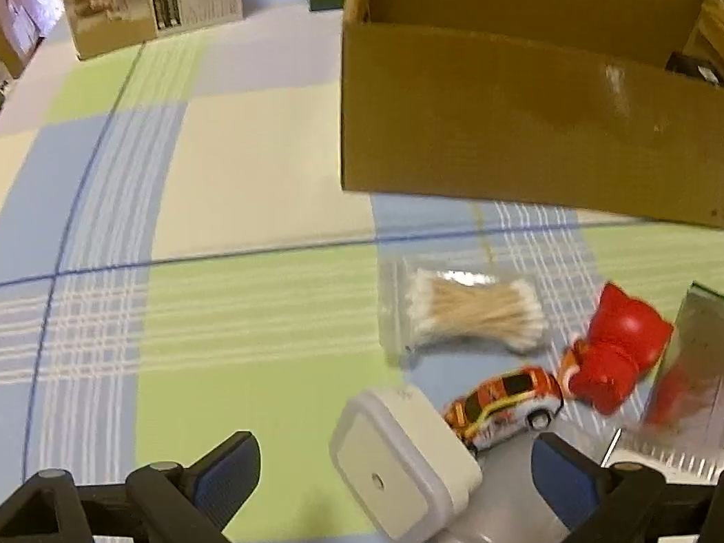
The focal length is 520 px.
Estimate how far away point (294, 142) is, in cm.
35.7
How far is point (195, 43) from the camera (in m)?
0.424
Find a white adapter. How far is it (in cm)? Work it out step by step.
Position in the image: (405, 481)
Endpoints: (349, 399), (451, 524)
Size in the image = sqrt((451 - 349)^2 + (524 - 399)^2) = 161 px
True size: about 6.3 cm
Distance = focal length * true size / size in the image = 520 * 6.3 / 161 = 20.3 cm
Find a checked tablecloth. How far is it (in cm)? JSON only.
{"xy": [136, 305], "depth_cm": 27.7}
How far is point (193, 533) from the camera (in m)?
0.072
